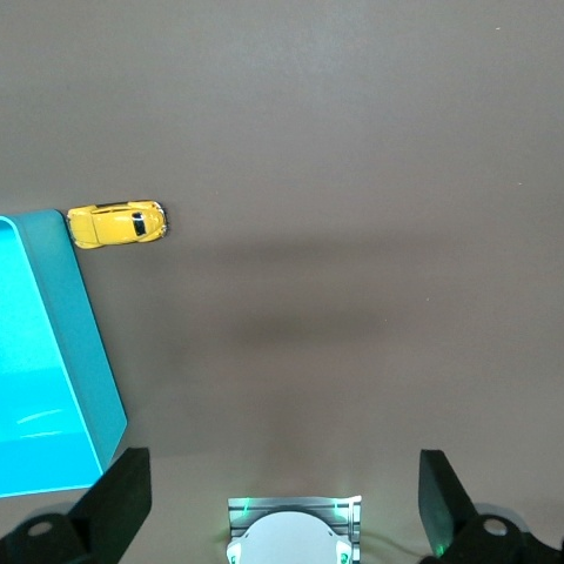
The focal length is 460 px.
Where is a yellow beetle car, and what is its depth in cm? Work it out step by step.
Pixel: (128, 222)
Edge pixels: (70, 229), (165, 218)
Size in the image = √((165 - 70)² + (229 - 218)²) = 96 px
Real size ≈ 10.9 cm
Distance = focal length × real size / size in the image = 460 × 10.9 / 96 = 52.2 cm
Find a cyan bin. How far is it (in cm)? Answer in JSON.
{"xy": [32, 420], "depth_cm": 61.5}
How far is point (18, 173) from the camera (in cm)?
51.3
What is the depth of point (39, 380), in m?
0.596
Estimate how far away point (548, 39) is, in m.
0.476
